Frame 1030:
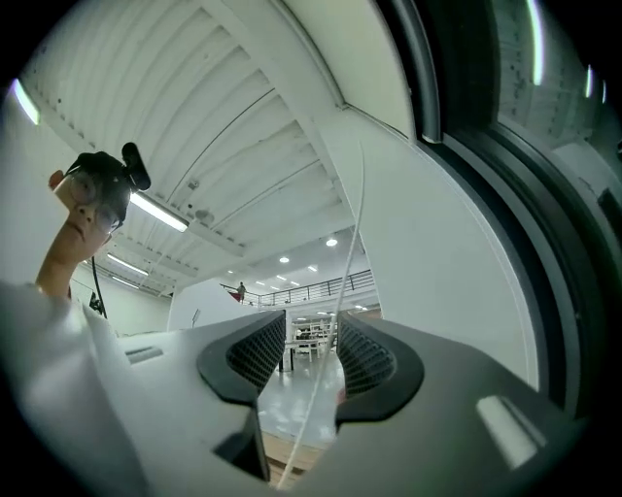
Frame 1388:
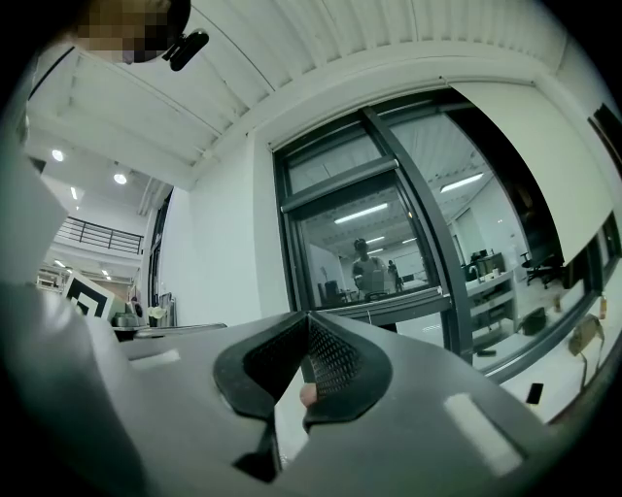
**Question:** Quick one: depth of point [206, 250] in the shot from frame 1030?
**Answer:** around 235.4 centimeters

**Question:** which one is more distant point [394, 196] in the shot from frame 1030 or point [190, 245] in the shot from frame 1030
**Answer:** point [190, 245] in the shot from frame 1030

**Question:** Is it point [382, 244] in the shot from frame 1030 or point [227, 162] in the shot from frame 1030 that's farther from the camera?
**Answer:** point [227, 162] in the shot from frame 1030

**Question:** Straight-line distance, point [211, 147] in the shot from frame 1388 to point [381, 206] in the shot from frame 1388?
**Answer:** around 168.3 centimeters

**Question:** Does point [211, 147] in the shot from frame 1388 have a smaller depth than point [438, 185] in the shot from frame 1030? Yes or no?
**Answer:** no

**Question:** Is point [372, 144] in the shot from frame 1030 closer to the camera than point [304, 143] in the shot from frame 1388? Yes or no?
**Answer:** yes

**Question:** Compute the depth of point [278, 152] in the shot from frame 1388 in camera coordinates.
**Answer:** around 120.6 centimeters

